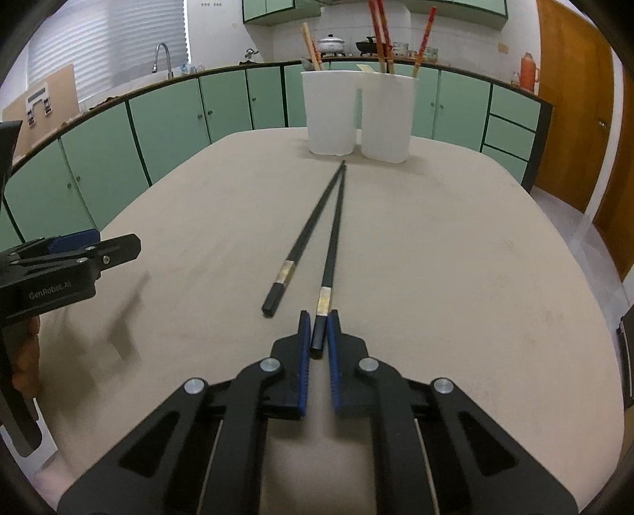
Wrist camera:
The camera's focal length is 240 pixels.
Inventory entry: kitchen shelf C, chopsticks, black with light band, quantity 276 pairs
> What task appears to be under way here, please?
A gripper seems to be picking up dark chopsticks from the table, perhaps to put them in a white holder.
> What's nearer the camera in this picture, the surface at (284, 433) or the surface at (407, 163)?
the surface at (284, 433)
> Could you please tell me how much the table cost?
The photo can't show its price.
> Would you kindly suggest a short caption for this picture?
Robotic gripper reaching for chopsticks in a kitchen
> Is distance camera to the surface at (303, 150) smaller than 0.1 meters? (yes/no)
no
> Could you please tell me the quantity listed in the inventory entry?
The entry lists a quantity of 276 pairs.
